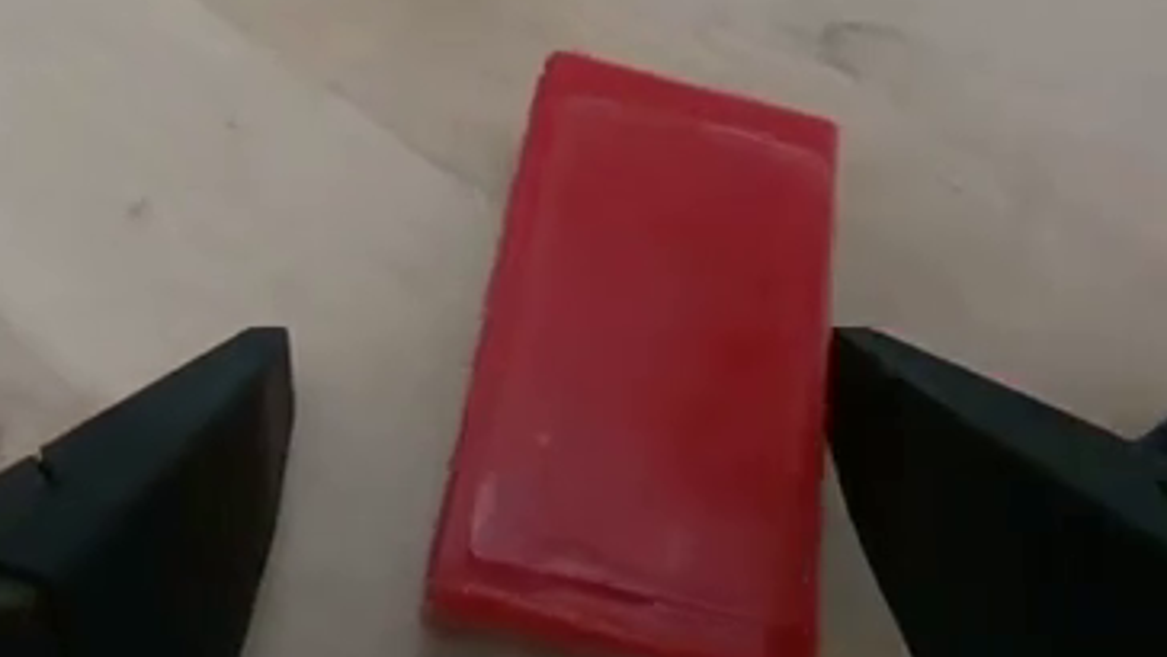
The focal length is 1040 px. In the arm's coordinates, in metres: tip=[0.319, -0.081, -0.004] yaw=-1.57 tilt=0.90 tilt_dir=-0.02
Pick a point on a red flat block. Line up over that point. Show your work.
Red flat block: at (658, 363)
Where the gripper would land: (552, 366)
Error right in the image ~ 0.010 m
Error up in the image ~ -0.002 m
Image right, in the arm's axes = (cos(yaw), sin(yaw)) = (cos(-1.57), sin(-1.57)) = (0.001, -1.000)
Image up, in the arm's axes = (-sin(yaw), cos(yaw)) = (1.000, 0.001)
Move = error right * image right + error up * image up = 0.010 * (0.001, -1.000) + (-0.002) * (1.000, 0.001) = (-0.002, -0.010) m
Target = tip + move = (0.319, -0.081) + (-0.002, -0.010) = (0.317, -0.091) m
Distance to move = sqrt((-0.002)**2 + (-0.010)**2) = 0.010 m
Lined up before the move (within 0.02 m)? 0.010 < 0.02, so yes
